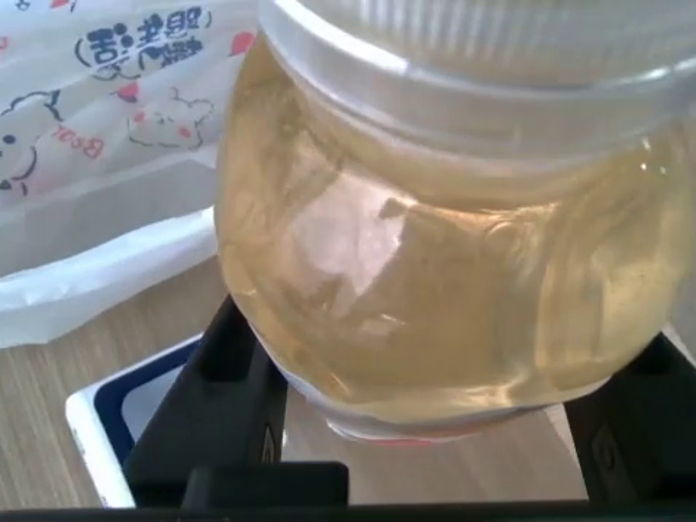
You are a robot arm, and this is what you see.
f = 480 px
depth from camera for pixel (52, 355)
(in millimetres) I'd estimate 321 millimetres.
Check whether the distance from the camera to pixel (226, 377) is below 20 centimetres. yes
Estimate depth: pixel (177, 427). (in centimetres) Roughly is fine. Roughly 8 centimetres.
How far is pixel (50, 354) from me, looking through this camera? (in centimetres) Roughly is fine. Close to 32 centimetres.
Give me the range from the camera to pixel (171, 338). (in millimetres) It's about 351 millimetres away.
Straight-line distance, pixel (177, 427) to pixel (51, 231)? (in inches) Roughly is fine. ~12 inches
